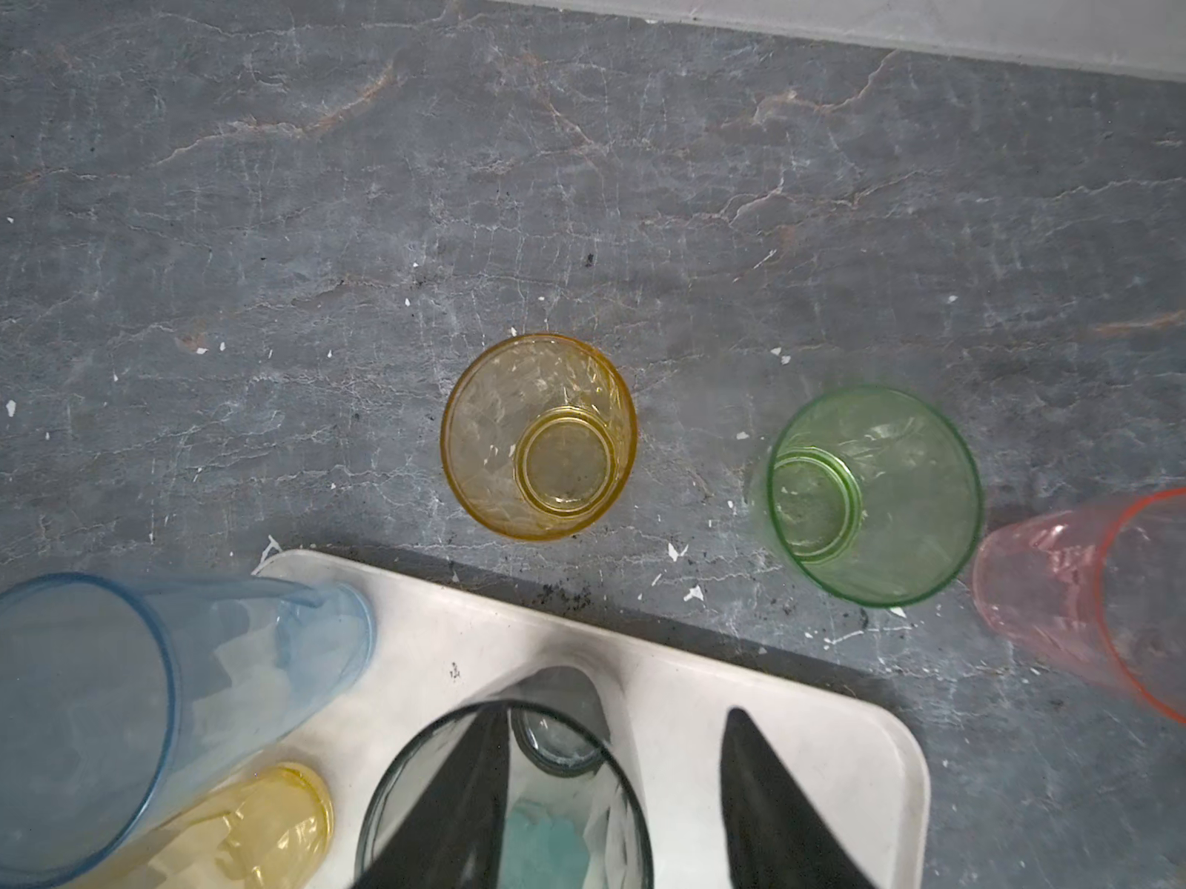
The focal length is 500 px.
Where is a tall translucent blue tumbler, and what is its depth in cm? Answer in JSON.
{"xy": [172, 698], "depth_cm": 14.7}
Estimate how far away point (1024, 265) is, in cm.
30.3
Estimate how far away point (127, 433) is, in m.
0.318
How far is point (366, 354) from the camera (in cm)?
31.7
